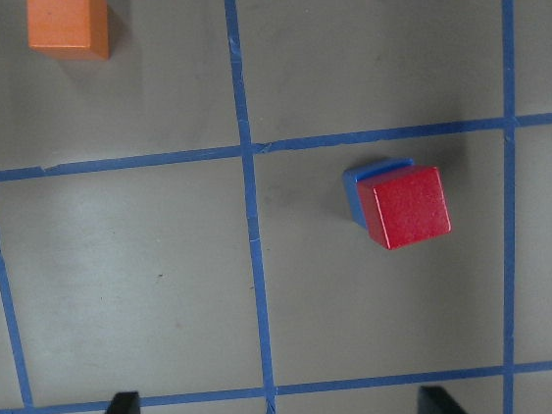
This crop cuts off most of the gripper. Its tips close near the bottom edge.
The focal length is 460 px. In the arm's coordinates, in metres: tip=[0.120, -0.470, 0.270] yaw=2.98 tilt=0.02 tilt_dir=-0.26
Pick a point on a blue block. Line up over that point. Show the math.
Blue block: pixel (354, 175)
Where the gripper would land: (260, 263)
Offset right in the image ≈ 0.078 m
Offset up in the image ≈ 0.081 m
Image right, in the arm's axes = (cos(yaw), sin(yaw)) = (cos(2.98), sin(2.98)) = (-0.987, 0.161)
Image up, in the arm's axes = (-sin(yaw), cos(yaw)) = (-0.161, -0.987)
Move = offset right · image right + offset up · image up = 0.078 · (-0.987, 0.161) + 0.081 · (-0.161, -0.987) = (-0.090, -0.067) m
Goal = tip + move = (0.120, -0.470) + (-0.090, -0.067) = (0.030, -0.537) m
Length of the move = √((-0.090)² + (-0.067)²) = 0.112 m
Already lined up (within 0.02 m)? 0.112 ≥ 0.02, so no
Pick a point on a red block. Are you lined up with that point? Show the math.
Red block: pixel (402, 200)
Where the gripper would land: (260, 263)
Offset right in the image ≈ 0.101 m
Offset up in the image ≈ 0.061 m
Image right, in the arm's axes = (cos(yaw), sin(yaw)) = (cos(2.98), sin(2.98)) = (-0.987, 0.161)
Image up, in the arm's axes = (-sin(yaw), cos(yaw)) = (-0.161, -0.987)
Move = offset right · image right + offset up · image up = 0.101 · (-0.987, 0.161) + 0.061 · (-0.161, -0.987) = (-0.110, -0.044) m
Goal = tip + move = (0.120, -0.470) + (-0.110, -0.044) = (0.010, -0.514) m
Length of the move = √((-0.110)² + (-0.044)²) = 0.118 m
Lined up (within 0.02 m)? 0.118 ≥ 0.02, so no
